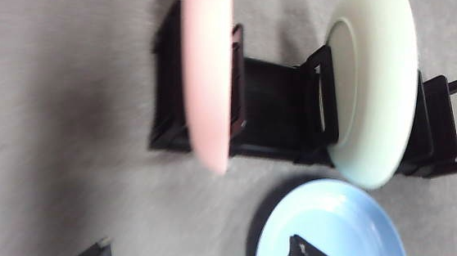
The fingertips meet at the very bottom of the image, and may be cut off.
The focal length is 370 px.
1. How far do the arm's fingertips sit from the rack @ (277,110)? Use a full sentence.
The straight-line distance between the gripper tips and the rack @ (277,110) is 33.3 centimeters.
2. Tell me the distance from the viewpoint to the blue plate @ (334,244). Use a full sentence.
The range from the camera to the blue plate @ (334,244) is 42.2 centimeters.
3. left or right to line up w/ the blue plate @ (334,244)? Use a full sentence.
Relative to the gripper, the blue plate @ (334,244) is on the right.
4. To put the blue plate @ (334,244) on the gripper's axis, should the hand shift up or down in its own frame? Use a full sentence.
To aim directly at the blue plate @ (334,244), the end effector must shift, in its own frame, down.
